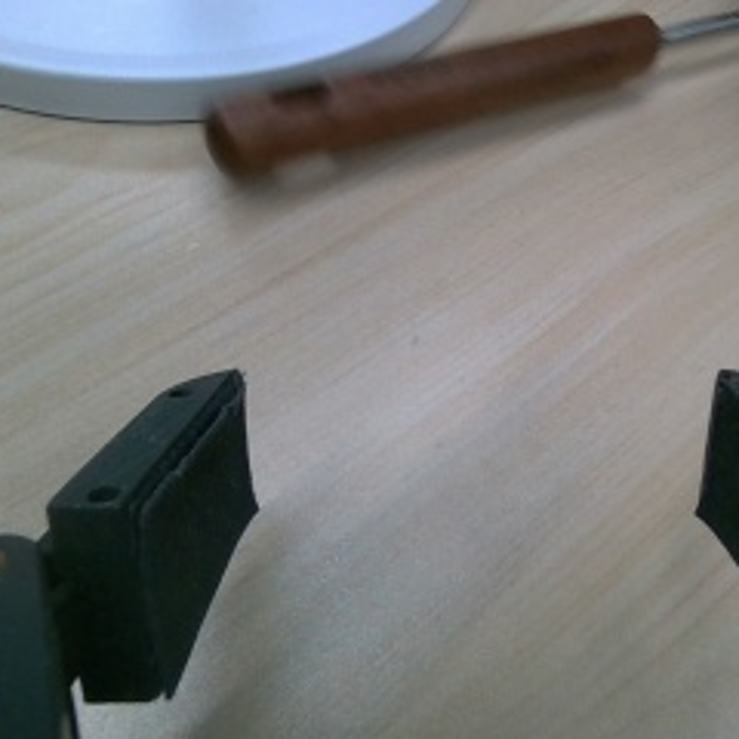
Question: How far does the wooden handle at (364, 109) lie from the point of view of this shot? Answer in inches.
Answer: About 6.4in.

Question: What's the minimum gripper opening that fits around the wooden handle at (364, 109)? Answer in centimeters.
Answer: About 1.7cm.

